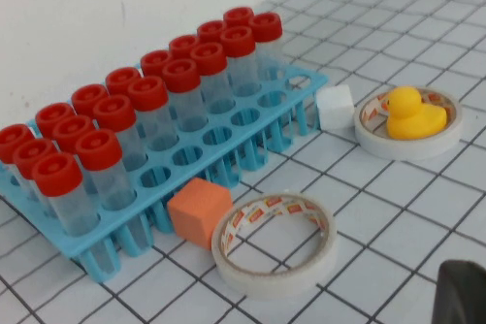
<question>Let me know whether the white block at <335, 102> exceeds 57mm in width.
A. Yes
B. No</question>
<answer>B</answer>
